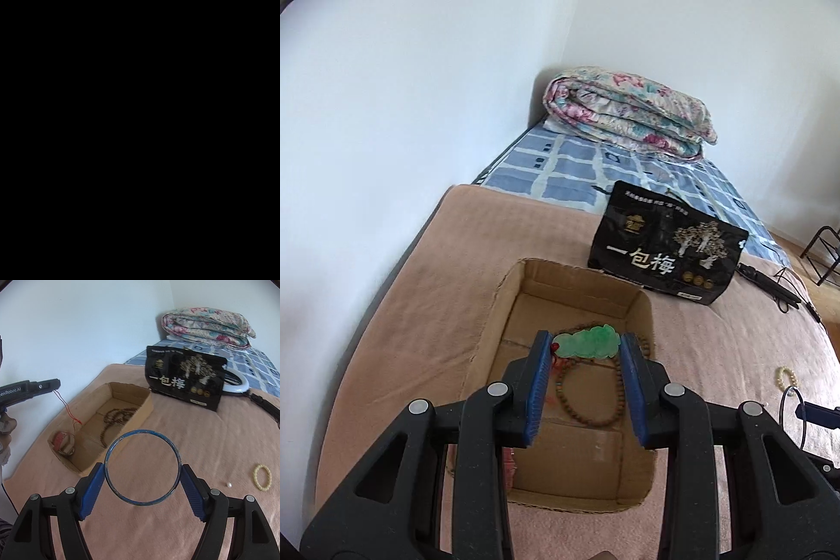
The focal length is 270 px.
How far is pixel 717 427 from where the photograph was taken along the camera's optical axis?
0.189 feet

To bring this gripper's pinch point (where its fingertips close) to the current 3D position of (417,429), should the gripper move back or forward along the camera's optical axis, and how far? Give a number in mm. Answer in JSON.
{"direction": "back", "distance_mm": 71}

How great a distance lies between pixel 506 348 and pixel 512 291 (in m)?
0.070

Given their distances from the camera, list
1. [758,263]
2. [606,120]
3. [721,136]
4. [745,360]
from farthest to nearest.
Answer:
[721,136] → [606,120] → [758,263] → [745,360]

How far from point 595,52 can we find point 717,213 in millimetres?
1092

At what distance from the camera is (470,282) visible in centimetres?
35.9

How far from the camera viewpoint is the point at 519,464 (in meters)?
0.212

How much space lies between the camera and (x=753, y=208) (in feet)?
4.990

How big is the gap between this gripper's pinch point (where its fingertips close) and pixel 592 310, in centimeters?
22.8

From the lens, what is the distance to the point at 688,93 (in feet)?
3.623

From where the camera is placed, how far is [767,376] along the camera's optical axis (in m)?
0.323

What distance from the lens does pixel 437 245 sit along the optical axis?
39.1 centimetres

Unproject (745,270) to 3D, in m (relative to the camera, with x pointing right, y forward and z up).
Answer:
(0.415, 0.491, 0.018)

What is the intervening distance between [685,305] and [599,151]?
70.7 cm

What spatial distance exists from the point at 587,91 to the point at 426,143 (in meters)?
0.755

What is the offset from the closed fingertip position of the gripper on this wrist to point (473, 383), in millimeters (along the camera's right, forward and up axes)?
(-93, 94, -65)

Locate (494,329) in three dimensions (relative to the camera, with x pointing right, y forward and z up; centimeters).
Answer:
(-7.1, 27.6, -5.3)

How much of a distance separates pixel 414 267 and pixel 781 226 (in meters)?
2.359

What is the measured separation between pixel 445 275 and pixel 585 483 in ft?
1.037

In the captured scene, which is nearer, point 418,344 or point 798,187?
point 418,344

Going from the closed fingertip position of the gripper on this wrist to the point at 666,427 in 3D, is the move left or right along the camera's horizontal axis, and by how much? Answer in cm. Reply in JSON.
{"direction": "right", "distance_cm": 1.8}

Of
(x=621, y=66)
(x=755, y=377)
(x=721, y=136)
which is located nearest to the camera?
(x=755, y=377)

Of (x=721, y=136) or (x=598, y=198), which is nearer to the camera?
(x=598, y=198)

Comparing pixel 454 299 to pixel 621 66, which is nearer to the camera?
pixel 454 299

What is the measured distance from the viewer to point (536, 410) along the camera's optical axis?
0.079m

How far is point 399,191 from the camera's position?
31.7 cm

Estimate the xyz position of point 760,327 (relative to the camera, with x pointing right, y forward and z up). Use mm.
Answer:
(385, 403, -95)
